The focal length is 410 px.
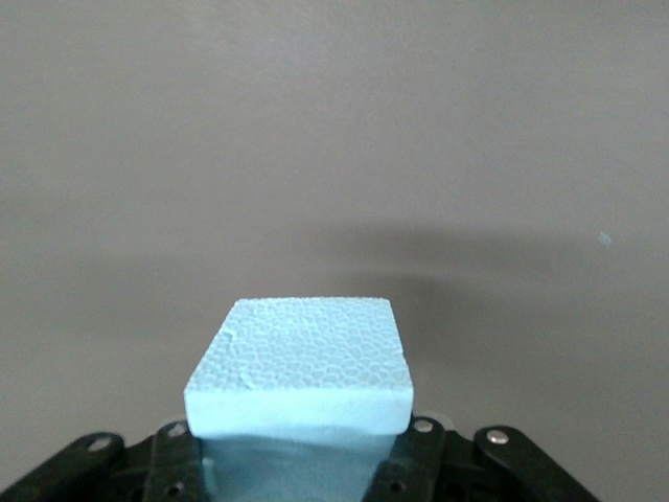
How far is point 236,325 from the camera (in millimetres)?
140

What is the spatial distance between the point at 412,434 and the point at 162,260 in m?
0.31

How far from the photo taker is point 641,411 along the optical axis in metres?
0.38

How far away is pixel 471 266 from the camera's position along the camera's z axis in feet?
1.14

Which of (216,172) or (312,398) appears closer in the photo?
(312,398)

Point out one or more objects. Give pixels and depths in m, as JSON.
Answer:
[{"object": "blue block", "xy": [299, 366], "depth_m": 0.115}]

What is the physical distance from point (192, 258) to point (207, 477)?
0.882ft

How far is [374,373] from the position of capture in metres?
0.11

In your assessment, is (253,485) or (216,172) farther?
(216,172)

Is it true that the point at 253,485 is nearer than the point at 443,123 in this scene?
Yes

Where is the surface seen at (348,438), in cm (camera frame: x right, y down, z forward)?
(0.3, 5.0, 11.0)

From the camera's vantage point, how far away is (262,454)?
0.369 feet

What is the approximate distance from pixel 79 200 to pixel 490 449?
1.223 ft

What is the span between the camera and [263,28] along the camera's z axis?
30.3 cm

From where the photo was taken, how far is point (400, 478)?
87 millimetres

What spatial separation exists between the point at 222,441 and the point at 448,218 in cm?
27.1

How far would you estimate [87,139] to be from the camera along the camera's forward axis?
33.3 centimetres

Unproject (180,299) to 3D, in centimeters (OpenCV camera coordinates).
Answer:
(-14.5, 4.1, 37.1)
